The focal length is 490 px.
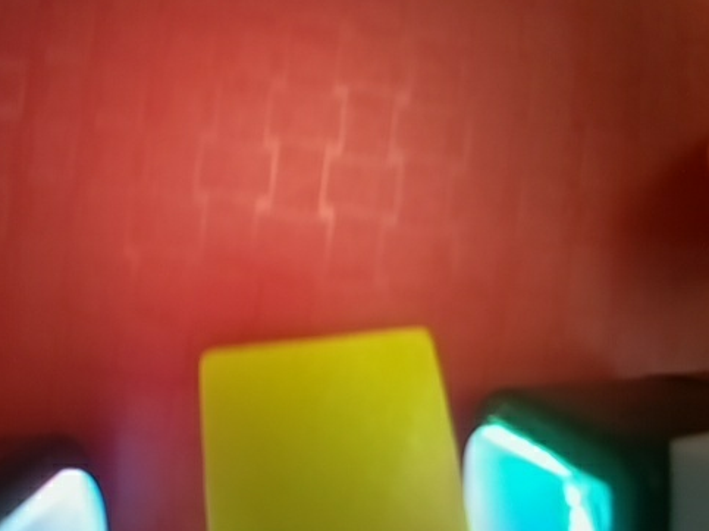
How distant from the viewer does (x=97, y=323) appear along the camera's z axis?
0.065 meters

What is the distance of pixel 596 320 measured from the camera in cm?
7.7

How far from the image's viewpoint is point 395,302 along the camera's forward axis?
0.072m

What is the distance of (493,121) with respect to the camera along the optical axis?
75 mm

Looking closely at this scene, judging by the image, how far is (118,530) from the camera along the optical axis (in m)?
0.065

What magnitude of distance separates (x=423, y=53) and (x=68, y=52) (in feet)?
0.170

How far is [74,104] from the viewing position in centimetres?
6.5

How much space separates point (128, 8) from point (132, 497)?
0.238ft

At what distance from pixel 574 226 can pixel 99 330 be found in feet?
0.238

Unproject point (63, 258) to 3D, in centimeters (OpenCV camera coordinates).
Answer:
(-4.2, -0.1, 6.5)

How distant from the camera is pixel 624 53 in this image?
0.258ft

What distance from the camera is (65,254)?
65 mm

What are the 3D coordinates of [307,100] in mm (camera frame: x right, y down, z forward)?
(-7, -24, 71)

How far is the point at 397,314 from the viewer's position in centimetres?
7.2

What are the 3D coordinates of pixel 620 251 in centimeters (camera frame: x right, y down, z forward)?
(4.1, -0.2, 7.8)

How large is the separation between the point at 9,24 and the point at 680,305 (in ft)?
0.365
